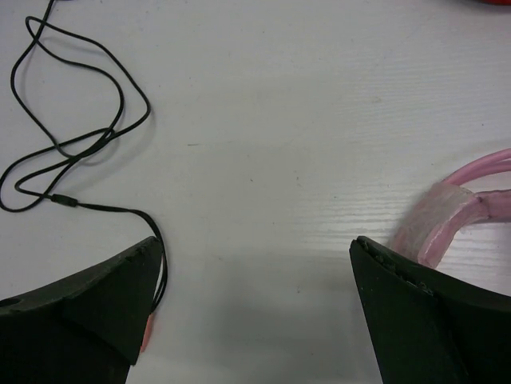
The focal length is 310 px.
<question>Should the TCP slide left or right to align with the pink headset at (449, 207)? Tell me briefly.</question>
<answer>I'd say right.</answer>
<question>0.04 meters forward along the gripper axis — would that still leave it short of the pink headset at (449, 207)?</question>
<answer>no</answer>
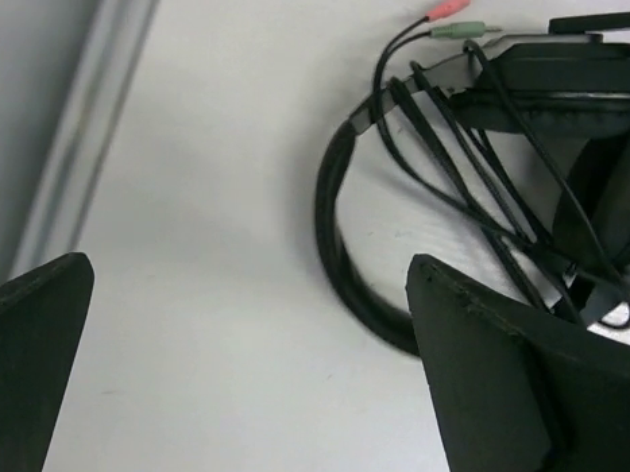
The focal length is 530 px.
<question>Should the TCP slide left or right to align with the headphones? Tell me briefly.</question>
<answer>I'd say right.</answer>
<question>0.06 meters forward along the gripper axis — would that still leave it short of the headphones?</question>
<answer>yes</answer>
